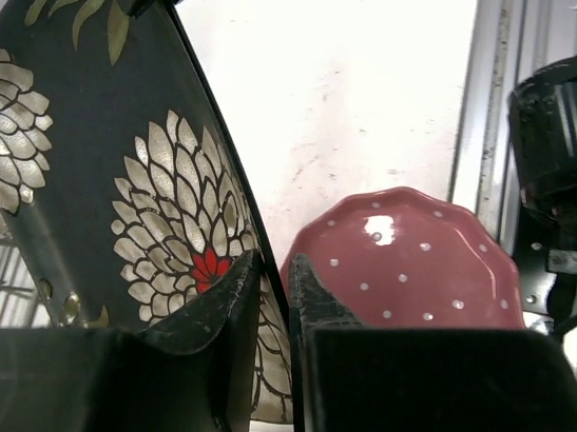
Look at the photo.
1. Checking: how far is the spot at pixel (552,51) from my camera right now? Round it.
35 cm
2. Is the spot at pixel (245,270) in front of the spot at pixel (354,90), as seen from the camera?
yep
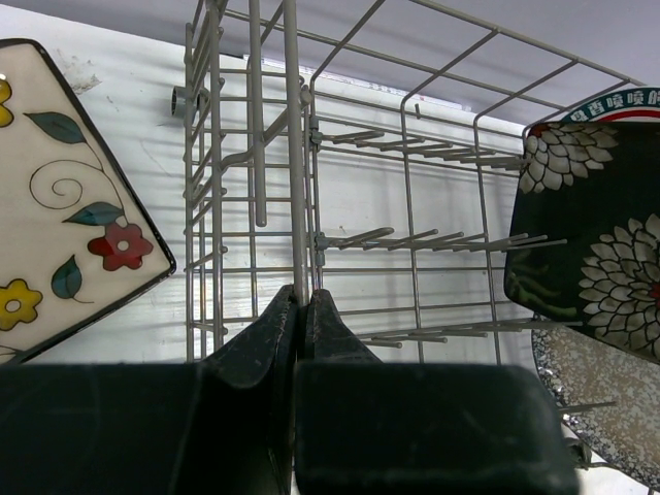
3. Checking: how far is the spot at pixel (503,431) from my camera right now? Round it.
3 cm
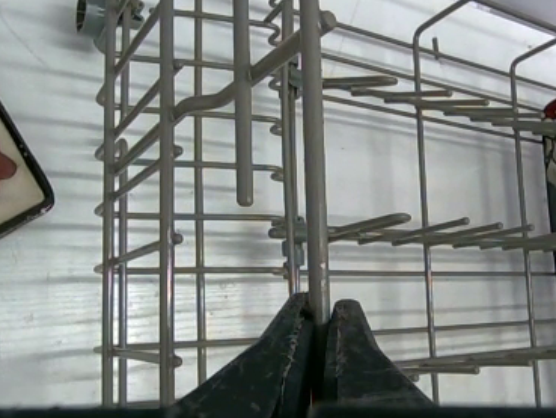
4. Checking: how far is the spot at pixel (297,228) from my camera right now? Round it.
37 cm
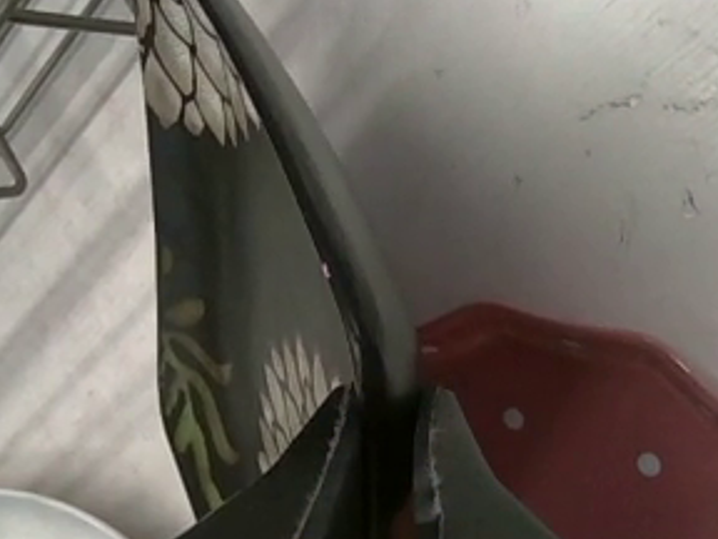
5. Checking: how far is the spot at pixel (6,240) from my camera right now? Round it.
45 cm
